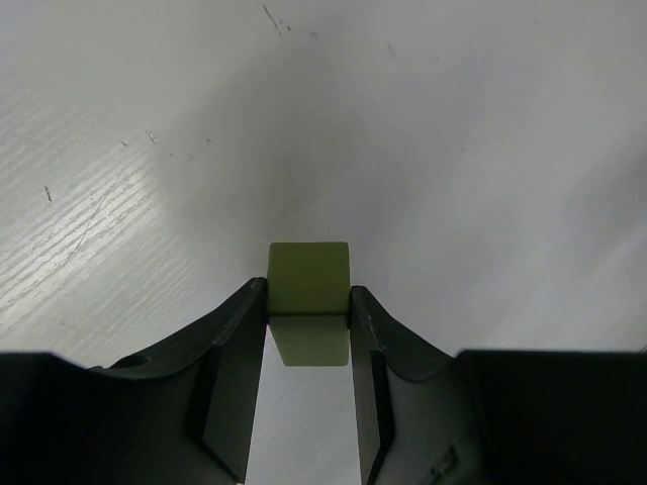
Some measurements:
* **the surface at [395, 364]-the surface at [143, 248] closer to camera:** The surface at [395, 364]
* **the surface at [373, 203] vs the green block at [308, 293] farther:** The surface at [373, 203]
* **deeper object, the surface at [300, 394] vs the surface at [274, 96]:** The surface at [300, 394]
